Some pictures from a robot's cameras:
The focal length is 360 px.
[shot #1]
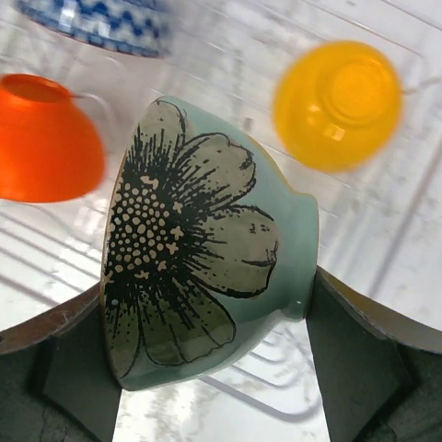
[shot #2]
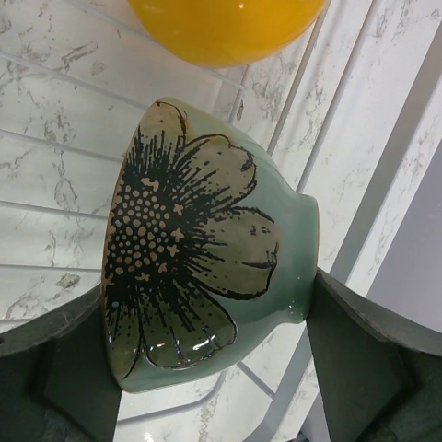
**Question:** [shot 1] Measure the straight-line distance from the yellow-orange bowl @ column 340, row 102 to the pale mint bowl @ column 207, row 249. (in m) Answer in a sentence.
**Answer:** Taking depth into account, the yellow-orange bowl @ column 340, row 102 and the pale mint bowl @ column 207, row 249 are 0.206 m apart.

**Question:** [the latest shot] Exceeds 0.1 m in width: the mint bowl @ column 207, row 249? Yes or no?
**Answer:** no

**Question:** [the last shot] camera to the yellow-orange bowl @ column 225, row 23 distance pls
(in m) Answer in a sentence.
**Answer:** The distance between the lens and the yellow-orange bowl @ column 225, row 23 is 0.144 m.

